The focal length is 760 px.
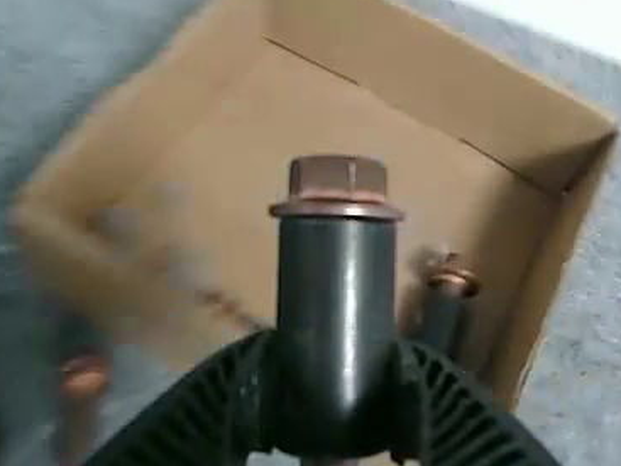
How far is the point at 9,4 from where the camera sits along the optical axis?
0.338 m

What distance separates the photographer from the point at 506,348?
25.9 centimetres

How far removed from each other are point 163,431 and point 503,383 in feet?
0.538

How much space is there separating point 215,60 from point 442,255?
120 millimetres

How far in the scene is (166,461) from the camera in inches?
3.73

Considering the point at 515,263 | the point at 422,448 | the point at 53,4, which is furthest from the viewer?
the point at 53,4

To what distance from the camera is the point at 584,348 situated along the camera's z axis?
0.289 m

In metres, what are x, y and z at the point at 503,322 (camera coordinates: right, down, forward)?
(0.072, 0.034, 0.282)

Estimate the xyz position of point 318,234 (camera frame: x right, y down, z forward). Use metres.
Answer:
(0.001, 0.000, 0.116)

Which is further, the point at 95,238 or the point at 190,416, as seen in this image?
the point at 95,238

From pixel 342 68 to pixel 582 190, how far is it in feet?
0.374

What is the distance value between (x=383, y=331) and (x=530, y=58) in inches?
11.43

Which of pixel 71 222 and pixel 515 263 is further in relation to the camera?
pixel 515 263

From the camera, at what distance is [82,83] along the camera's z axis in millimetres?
320

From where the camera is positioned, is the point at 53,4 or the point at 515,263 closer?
the point at 515,263

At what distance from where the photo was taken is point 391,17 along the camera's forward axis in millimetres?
301

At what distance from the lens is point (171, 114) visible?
0.972 ft

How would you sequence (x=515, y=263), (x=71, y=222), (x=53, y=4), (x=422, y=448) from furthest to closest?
(x=53, y=4) > (x=515, y=263) > (x=71, y=222) > (x=422, y=448)

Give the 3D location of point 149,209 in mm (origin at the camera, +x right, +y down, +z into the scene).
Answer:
(-60, -9, 292)

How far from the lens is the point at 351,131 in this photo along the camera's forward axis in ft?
1.066

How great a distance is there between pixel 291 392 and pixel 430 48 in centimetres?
21.5

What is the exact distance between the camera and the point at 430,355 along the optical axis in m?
0.123

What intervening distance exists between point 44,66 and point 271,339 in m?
0.238
